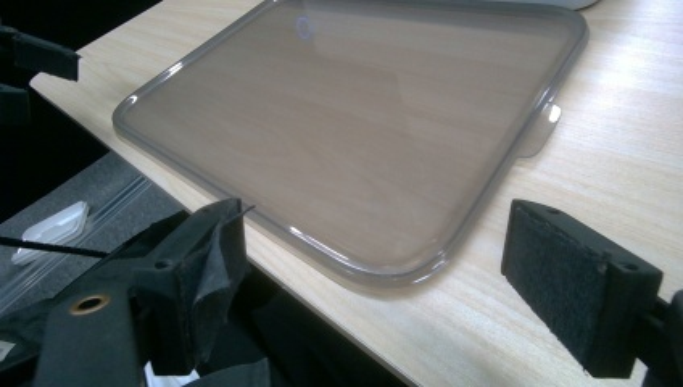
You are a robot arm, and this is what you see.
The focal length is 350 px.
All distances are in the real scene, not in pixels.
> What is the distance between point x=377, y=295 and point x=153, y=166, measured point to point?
approx. 188 millimetres
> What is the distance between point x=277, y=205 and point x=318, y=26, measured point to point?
approx. 202 millimetres
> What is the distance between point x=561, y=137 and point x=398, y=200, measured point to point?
approx. 92 millimetres
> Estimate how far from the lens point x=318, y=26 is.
approx. 321 millimetres
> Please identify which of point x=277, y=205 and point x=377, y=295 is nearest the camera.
point x=377, y=295
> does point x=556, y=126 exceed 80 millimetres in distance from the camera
yes
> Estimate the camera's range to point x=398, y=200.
approx. 182 millimetres
